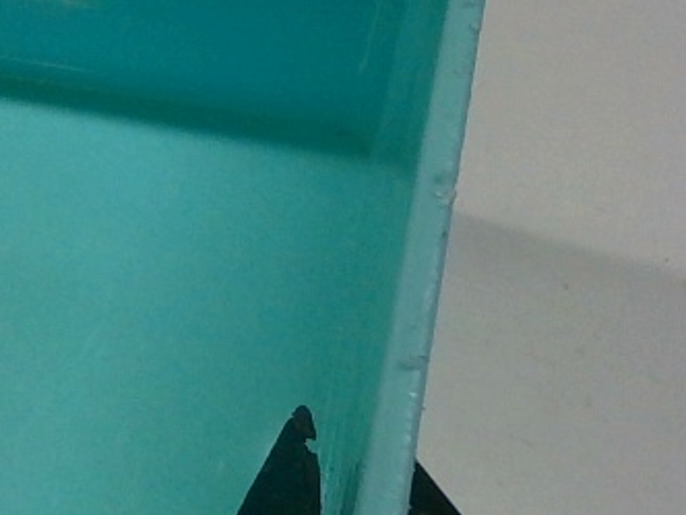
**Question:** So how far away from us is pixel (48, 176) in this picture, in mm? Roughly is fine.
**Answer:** Around 185 mm.

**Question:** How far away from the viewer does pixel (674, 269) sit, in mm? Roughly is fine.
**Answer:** Looks like 233 mm.

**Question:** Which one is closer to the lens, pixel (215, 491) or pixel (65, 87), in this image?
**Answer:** Pixel (215, 491), by the look of it.

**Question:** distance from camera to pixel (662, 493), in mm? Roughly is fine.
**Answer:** Depth: 207 mm.

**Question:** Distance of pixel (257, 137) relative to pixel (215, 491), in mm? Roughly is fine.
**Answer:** Looks like 81 mm.

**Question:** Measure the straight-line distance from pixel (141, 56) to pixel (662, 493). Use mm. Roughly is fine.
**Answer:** roughly 162 mm

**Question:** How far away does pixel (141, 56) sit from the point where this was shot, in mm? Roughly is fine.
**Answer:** 189 mm from the camera.

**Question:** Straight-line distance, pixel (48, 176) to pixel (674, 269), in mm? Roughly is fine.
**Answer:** About 166 mm apart.

